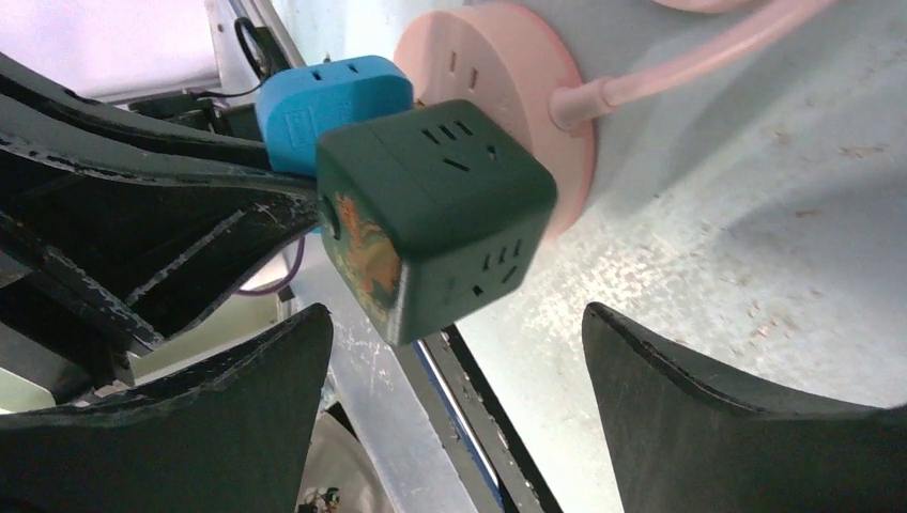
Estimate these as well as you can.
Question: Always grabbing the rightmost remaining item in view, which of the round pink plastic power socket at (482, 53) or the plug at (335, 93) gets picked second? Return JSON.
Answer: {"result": "the plug"}

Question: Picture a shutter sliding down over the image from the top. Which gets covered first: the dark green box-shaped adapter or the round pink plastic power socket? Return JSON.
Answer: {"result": "the round pink plastic power socket"}

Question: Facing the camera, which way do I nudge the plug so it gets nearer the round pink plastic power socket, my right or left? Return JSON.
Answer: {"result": "left"}

